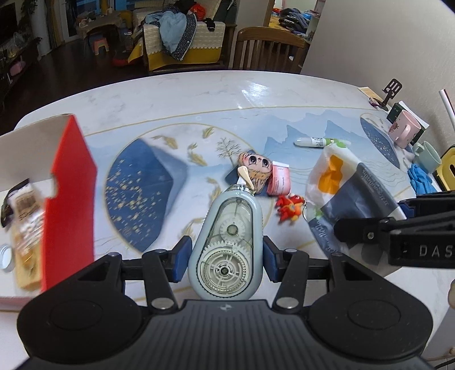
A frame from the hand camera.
If the two objects were actually the same size, which would look bigger in the image, the red toy keychain or the correction tape dispenser?
A. the correction tape dispenser
B. the red toy keychain
A.
Suppose someone stood far beyond both objects, looking straight back toward the camera. Which would be nearer to them, the red toy keychain or the correction tape dispenser?
A. the red toy keychain
B. the correction tape dispenser
A.
A curtain is raised over the photo from its bottom edge. Which of the pink sachet at (280,182) or the correction tape dispenser gets covered first?
A. the correction tape dispenser
B. the pink sachet
A.
